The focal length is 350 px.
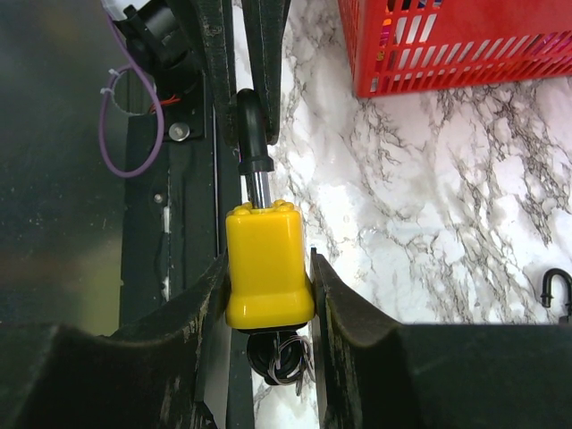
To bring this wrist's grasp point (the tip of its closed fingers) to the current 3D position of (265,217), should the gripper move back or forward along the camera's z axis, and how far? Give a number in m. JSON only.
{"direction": "back", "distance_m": 0.045}

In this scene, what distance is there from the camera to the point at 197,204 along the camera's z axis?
0.472 metres

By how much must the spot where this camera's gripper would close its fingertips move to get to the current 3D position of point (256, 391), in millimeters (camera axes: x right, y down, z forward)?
(-31, 180, 250)

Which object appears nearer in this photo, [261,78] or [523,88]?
[261,78]

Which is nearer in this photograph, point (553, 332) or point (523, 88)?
point (553, 332)

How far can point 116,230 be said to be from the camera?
1.522ft

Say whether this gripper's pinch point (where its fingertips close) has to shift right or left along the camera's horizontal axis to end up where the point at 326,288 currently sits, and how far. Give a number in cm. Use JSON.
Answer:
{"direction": "right", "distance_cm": 1.7}

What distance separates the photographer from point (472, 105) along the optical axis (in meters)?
0.494

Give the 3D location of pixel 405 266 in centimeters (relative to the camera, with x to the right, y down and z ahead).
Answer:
(14.4, 6.2, 43.3)

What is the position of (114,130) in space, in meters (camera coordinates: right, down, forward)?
(-0.253, -0.125, 0.509)

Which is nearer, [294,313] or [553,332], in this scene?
[553,332]

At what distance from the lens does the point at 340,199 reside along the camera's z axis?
46.3cm

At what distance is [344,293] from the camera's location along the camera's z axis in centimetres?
9.8

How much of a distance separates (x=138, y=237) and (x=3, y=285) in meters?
0.183

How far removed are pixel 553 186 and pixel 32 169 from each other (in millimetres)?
716

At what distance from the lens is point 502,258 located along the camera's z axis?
0.429 m

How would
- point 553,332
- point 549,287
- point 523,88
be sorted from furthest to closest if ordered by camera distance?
1. point 523,88
2. point 549,287
3. point 553,332

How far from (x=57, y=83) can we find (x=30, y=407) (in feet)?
2.126

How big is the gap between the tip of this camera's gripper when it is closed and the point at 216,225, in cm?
32.6

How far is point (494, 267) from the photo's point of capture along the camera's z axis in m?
0.427

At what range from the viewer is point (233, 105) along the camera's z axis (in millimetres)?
110

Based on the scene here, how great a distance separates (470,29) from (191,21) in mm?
365

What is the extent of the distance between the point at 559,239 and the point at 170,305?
502 mm

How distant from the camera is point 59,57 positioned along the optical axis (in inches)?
21.93

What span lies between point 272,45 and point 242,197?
0.375m

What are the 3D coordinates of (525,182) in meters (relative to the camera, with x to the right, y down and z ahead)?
(0.311, -0.044, 0.457)

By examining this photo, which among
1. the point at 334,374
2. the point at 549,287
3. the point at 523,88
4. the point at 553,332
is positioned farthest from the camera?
the point at 523,88
